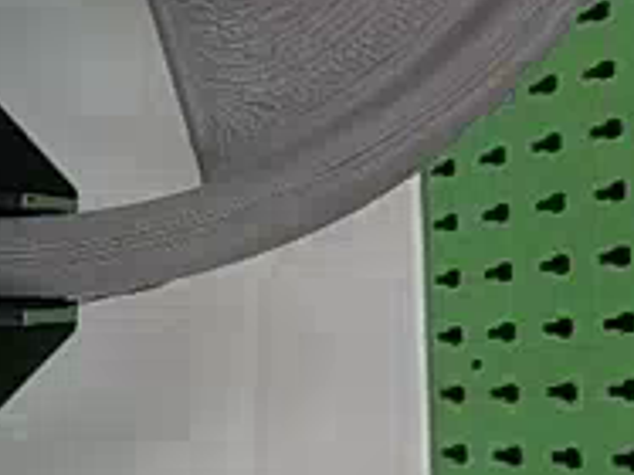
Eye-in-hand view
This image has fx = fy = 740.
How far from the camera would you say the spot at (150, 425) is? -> The spot at (150, 425) sits about 429 millimetres away.
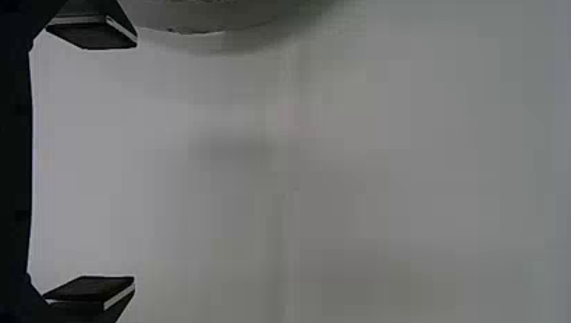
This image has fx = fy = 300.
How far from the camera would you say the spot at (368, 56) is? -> The spot at (368, 56) sits about 274 millimetres away.
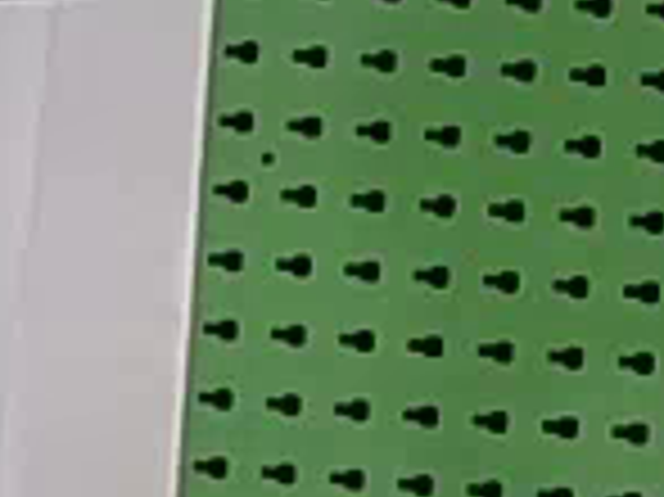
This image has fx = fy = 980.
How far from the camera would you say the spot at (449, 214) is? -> The spot at (449, 214) sits about 705 millimetres away.
